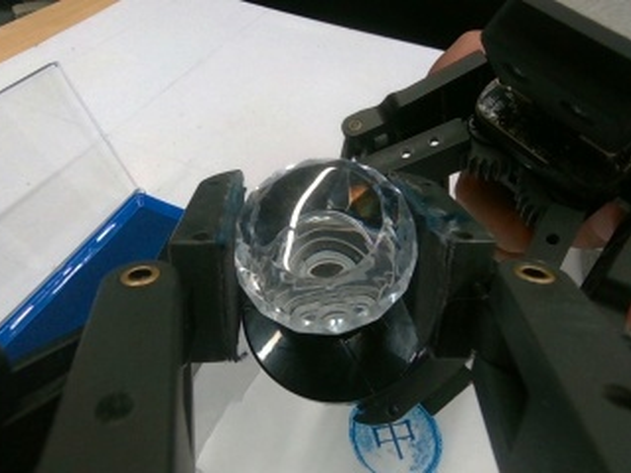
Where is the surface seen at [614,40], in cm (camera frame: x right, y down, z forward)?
(5.7, -3.8, 8.5)

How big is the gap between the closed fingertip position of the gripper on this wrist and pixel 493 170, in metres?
0.074

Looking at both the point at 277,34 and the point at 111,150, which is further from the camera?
the point at 277,34

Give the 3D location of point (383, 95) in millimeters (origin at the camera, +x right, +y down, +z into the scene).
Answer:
(61, -128, 393)

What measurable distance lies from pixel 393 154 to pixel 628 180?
68 millimetres

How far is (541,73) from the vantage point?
0.102 metres

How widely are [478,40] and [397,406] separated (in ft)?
0.471

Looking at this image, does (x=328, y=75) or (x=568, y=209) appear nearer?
(x=568, y=209)

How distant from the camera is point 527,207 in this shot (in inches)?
5.42

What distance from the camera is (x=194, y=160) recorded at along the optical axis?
309mm

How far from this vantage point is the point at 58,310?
203mm

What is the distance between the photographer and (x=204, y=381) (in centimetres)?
20.4

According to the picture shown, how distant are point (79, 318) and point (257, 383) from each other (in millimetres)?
92

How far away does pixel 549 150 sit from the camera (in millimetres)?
128

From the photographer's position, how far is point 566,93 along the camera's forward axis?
0.101 meters

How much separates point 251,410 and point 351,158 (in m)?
0.125

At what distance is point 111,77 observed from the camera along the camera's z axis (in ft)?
1.208

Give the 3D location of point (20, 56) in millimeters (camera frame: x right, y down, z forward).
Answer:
(-271, -166, 376)

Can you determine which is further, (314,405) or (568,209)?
(314,405)

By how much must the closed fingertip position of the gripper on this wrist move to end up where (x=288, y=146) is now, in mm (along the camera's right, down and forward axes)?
(-20, -65, 223)

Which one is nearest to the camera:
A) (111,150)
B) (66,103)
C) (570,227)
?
(570,227)

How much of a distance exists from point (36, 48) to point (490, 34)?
437 millimetres

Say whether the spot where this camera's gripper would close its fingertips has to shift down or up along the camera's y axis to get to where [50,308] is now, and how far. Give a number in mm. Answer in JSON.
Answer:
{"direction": "down", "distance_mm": 40}

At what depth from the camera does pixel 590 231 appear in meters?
0.141

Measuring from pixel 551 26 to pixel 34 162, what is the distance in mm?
228

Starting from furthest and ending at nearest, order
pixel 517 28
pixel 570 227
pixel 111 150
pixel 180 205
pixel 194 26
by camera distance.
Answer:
1. pixel 194 26
2. pixel 180 205
3. pixel 111 150
4. pixel 570 227
5. pixel 517 28

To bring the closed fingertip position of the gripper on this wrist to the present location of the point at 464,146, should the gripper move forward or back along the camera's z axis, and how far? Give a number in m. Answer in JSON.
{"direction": "forward", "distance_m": 0.037}
